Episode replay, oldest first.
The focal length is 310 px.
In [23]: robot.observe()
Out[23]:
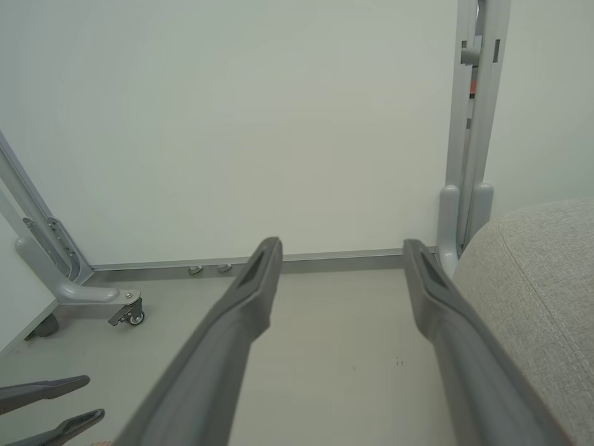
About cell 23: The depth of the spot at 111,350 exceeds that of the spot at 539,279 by 0.459 metres.
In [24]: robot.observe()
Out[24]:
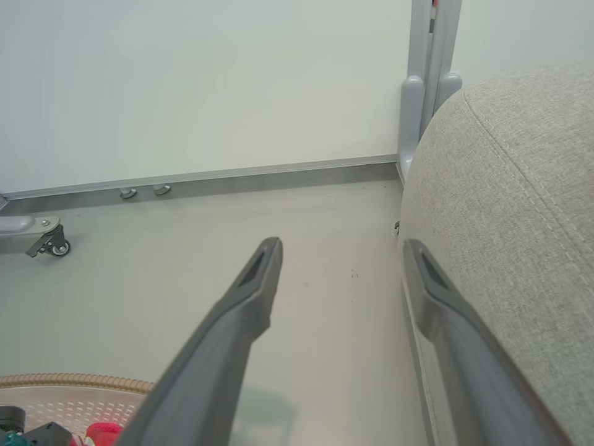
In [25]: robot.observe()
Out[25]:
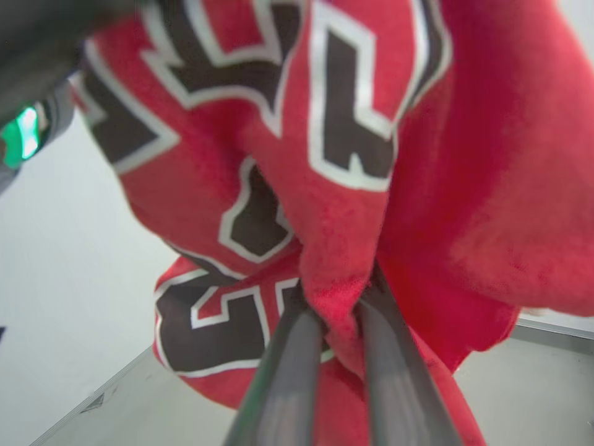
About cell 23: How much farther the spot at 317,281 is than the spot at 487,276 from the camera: 0.455 metres.
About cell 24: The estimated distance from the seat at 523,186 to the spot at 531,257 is 0.043 metres.
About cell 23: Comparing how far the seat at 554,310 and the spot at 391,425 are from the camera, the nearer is the seat at 554,310.
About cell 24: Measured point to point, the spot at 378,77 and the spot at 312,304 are 0.393 metres apart.
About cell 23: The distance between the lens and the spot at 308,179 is 0.618 metres.
